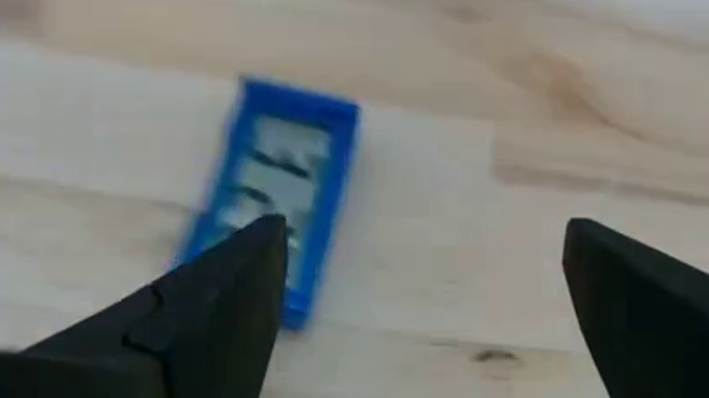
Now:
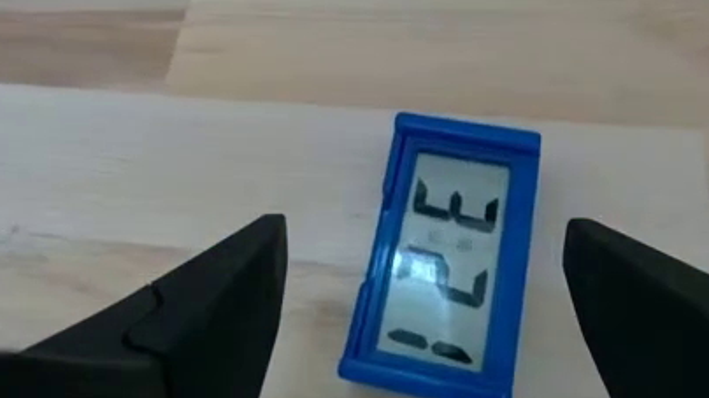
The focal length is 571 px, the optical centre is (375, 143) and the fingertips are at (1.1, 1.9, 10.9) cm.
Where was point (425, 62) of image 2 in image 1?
[275, 43]
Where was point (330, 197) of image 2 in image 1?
[172, 144]
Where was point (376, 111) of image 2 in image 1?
[224, 78]
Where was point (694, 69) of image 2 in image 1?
[491, 76]
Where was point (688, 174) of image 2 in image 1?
[475, 154]
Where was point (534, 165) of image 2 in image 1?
[350, 131]
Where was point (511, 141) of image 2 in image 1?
[337, 109]
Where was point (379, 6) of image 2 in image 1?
out of view
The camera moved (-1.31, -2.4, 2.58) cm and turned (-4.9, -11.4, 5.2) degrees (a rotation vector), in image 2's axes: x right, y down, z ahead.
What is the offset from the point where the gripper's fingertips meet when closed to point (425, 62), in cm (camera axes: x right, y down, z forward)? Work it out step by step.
Same point in image 1: (275, 43)
Lens distortion: small
Without the rotation = (275, 43) rotated by (4.9, 11.4, -5.2) degrees = (378, -2)
Parallax in y = -2 - 62 = -64 px
Pixels from centre = -2 - 143 = -145 px
Depth = (focal length × move down - pixels from centre × move ahead) / parallax = (571 × (-2.4) - (-145) × 2.58) / (-64) = (-1370.4 - (-374.1)) / (-64) = -996.3 / (-64) = 15.6 cm
Right of the camera = (x - centre x) × depth / focal length = (425 - 375) × 15.6 / 571 = 1.4 cm
Down from the camera = (y - centre y) × depth / focal length = (62 - 143) × 15.6 / 571 = -2.2 cm
Offset = (right, down, depth) - fingertips = (1.4, -2.2, 15.6) - (1.1, 1.9, 10.9) = (0.3, -4.1, 4.7) cm
Between the fingers? no
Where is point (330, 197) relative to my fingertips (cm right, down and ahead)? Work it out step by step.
Same point in image 1: (172, 144)
Lens distortion: small
Without the rotation = (172, 144) rotated by (4.9, 11.4, -5.2) degrees = (291, 109)
Parallax in y = 109 - 197 = -88 px
Pixels from centre = 109 - 143 = -34 px
Depth = (focal length × move down - pixels from centre × move ahead) / parallax = (571 × (-2.4) - (-34) × 2.58) / (-88) = (-1370.4 - (-87.72)) / (-88) = -1282.68 / (-88) = 14.6 cm
Right of the camera = (x - centre x) × depth / focal length = (330 - 375) × 14.6 / 571 = -1.2 cm
Down from the camera = (y - centre y) × depth / focal length = (197 - 143) × 14.6 / 571 = 1.4 cm
Offset = (right, down, depth) - fingertips = (-1.2, 1.4, 14.6) - (1.1, 1.9, 10.9) = (-2.3, -0.5, 3.7) cm
Between the fingers? no
